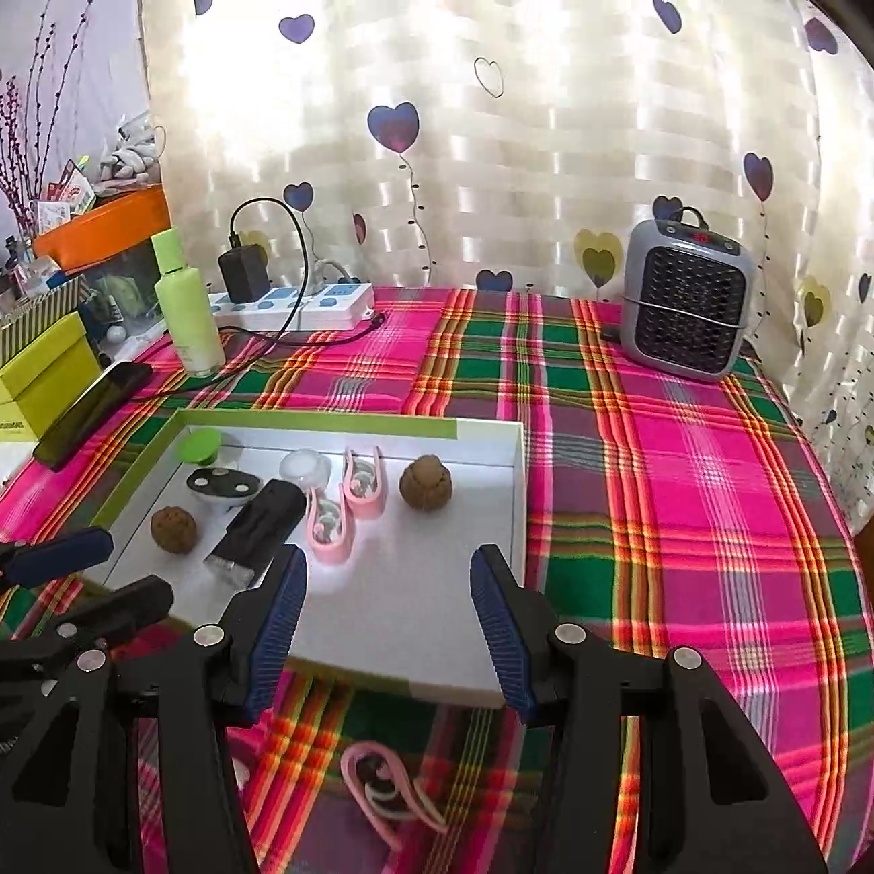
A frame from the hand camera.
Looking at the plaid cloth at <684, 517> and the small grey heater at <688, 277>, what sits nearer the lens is the plaid cloth.
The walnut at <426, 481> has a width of 28 mm.
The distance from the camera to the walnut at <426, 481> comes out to 213 mm.
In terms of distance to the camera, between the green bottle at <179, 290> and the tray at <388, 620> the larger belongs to the green bottle.
